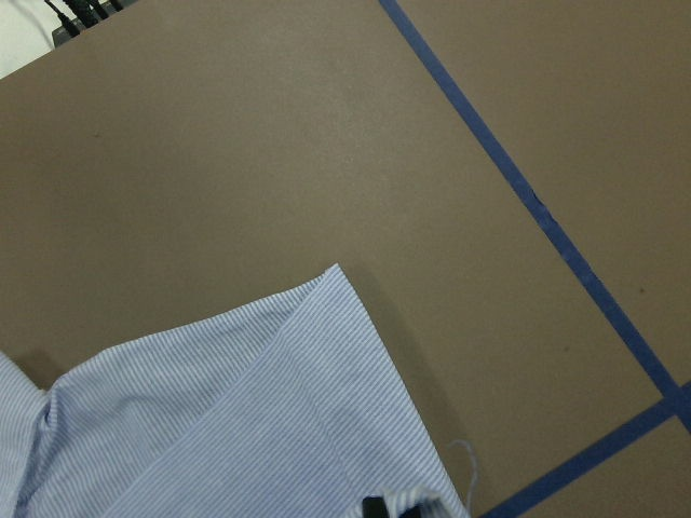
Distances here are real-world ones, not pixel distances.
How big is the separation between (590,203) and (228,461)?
0.256m

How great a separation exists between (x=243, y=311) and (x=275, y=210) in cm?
6.5

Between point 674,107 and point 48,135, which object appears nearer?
point 674,107

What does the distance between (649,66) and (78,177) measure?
375 millimetres

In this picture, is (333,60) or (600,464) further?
(333,60)

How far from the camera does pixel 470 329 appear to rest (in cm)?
28.5

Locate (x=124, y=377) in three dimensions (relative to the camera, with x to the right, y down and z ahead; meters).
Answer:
(-0.128, 0.069, 0.288)

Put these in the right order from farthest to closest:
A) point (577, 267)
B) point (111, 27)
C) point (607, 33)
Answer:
point (111, 27)
point (607, 33)
point (577, 267)

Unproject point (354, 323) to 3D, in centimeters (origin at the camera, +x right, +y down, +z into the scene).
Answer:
(0.4, 3.7, 27.7)

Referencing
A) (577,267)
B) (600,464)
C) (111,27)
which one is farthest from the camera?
(111,27)

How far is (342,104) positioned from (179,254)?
14.1 centimetres

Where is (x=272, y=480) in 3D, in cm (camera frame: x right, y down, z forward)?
(-4.0, 12.1, 27.0)

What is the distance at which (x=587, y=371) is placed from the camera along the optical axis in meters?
0.275

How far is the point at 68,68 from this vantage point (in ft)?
1.138

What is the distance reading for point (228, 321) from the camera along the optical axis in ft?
0.961

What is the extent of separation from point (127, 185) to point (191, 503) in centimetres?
19.6

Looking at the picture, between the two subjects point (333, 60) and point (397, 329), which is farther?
point (333, 60)

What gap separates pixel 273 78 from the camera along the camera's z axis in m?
0.334

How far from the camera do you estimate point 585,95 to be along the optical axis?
0.315m

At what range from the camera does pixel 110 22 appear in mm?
354

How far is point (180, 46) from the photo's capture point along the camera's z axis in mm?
345

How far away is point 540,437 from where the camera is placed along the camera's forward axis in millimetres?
269

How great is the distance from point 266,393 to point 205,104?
192 mm
